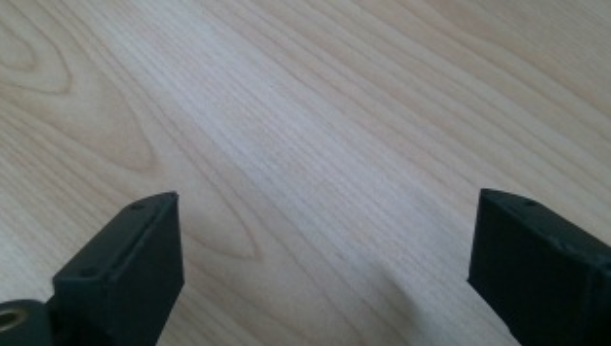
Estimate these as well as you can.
Query: Is the surface at [216, 311] more distant from the camera than 0.14 m?
Options: Yes | No
Result: No
Query: Compute the depth of the surface at [86, 203] in camera coordinates.
Options: 0.11 m | 0.19 m
Result: 0.11 m
Query: Does the surface at [518, 109] lie farther from the camera than the surface at [493, 205]?
Options: No | Yes
Result: Yes
Query: The surface at [522, 82] and the surface at [493, 205]: distance?
Options: 0.14 m | 0.09 m
Result: 0.09 m
Query: I want to know how far the surface at [518, 109] is from the surface at [592, 201]. I need it in m. No need to be exact.
Result: 0.04 m
